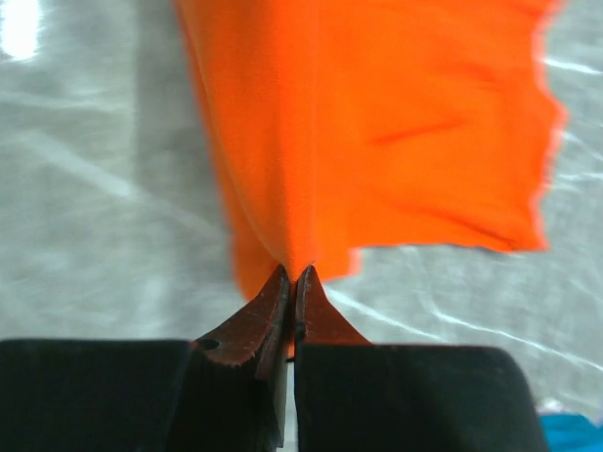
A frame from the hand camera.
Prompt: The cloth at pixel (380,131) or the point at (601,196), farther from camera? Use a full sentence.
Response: Comparing the cloth at pixel (380,131) with the point at (601,196), the object at greater depth is the point at (601,196).

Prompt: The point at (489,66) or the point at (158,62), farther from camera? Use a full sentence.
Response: Comparing the point at (489,66) with the point at (158,62), the object at greater depth is the point at (489,66).

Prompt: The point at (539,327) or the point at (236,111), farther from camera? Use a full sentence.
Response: Comparing the point at (539,327) with the point at (236,111), the object at greater depth is the point at (539,327).

